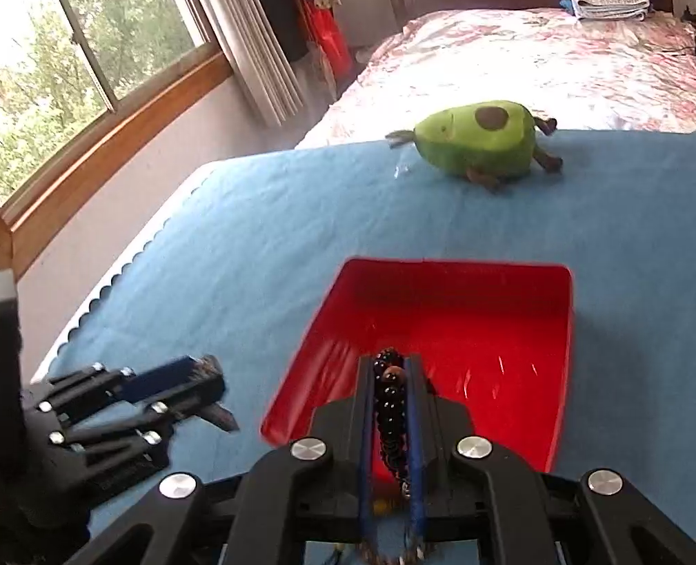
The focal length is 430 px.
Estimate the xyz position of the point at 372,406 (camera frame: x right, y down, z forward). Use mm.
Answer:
(6, 30, 100)

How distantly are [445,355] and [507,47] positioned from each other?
190.6cm

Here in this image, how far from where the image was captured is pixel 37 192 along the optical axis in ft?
4.051

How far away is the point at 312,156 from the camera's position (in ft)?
2.806

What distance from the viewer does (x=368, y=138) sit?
153.9 cm

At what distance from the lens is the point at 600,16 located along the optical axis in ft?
5.113

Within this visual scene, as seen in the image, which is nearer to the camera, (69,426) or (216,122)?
(69,426)

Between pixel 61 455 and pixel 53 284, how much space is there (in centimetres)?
147.0

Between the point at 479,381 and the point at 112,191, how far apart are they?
158.3cm

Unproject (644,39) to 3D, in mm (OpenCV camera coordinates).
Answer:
(1424, -1179, 1431)

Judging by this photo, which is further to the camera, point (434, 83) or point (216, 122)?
point (216, 122)

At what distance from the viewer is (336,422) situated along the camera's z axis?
0.309 feet

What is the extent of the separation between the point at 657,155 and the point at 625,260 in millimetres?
243

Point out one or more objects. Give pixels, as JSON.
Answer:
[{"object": "dark bead necklace", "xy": [388, 401]}]

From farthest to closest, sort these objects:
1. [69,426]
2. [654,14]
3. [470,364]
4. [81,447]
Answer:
[654,14] > [470,364] > [69,426] > [81,447]

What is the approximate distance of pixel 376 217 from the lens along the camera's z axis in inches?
24.68

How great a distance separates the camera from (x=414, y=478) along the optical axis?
77 mm

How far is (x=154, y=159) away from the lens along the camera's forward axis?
1.629 m
